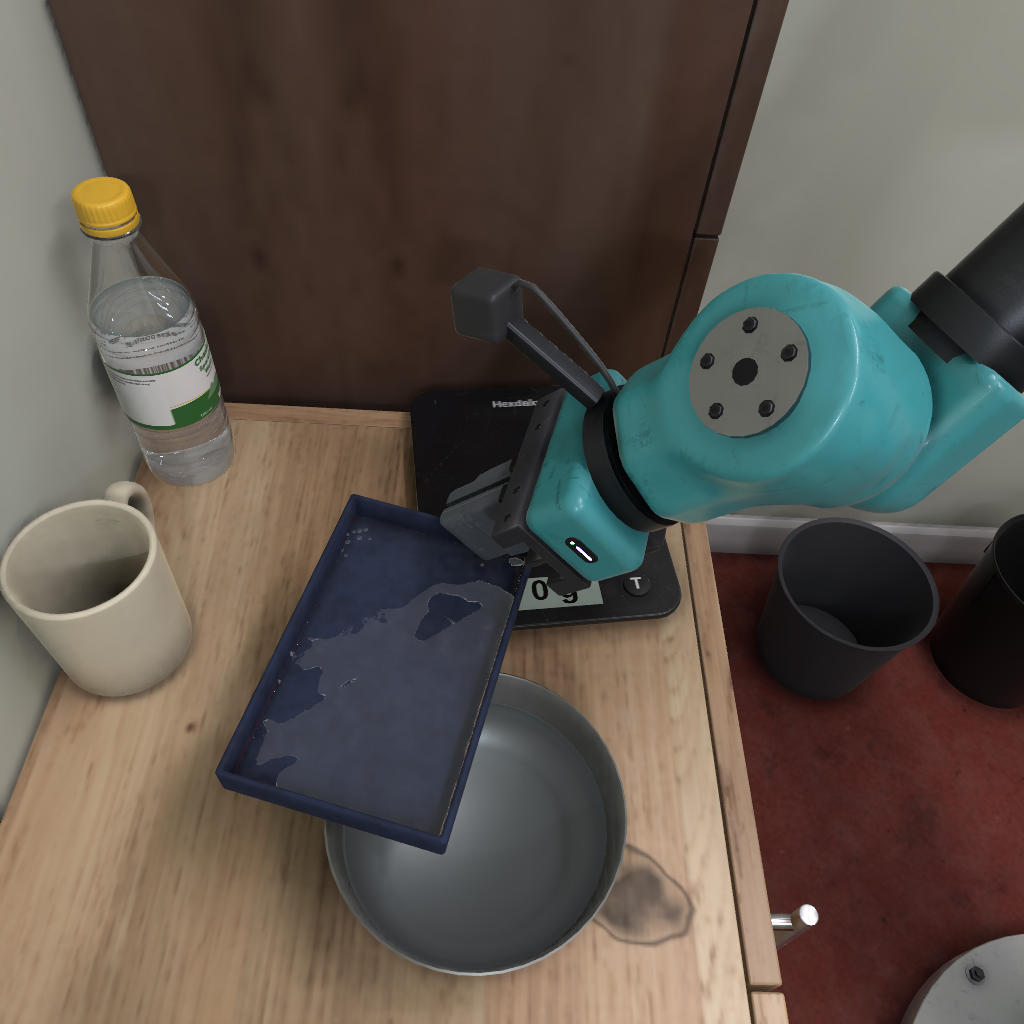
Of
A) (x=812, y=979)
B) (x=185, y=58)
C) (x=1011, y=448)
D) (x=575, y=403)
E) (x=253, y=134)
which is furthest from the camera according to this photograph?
(x=1011, y=448)

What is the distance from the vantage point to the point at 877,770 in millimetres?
1349

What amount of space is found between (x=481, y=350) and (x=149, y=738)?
1.178 feet

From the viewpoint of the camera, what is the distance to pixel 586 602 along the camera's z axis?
1.785 ft

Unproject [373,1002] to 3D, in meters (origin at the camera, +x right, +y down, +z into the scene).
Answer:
(-0.068, 0.242, 0.413)

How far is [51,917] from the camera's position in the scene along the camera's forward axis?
0.43m

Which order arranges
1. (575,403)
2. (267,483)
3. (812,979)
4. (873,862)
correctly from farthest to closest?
(873,862) → (812,979) → (267,483) → (575,403)

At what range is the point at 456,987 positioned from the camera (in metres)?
0.42

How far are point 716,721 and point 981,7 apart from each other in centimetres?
82.5

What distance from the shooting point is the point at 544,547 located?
1.274 ft

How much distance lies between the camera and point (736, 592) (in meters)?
1.55

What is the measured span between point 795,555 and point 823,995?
2.132ft

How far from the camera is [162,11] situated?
1.524 feet

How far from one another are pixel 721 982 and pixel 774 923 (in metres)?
0.09

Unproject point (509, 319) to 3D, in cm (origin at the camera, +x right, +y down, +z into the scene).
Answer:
(-0.1, -8.5, 36.7)

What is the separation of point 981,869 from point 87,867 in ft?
4.23

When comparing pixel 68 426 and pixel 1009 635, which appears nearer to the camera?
pixel 68 426

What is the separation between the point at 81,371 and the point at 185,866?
0.30 meters

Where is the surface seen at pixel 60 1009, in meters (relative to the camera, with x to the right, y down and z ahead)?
(-0.218, 0.240, 0.403)

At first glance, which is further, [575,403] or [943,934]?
[943,934]

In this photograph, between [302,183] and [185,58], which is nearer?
[185,58]

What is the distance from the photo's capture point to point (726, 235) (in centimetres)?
108.2

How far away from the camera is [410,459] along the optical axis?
63.6 cm
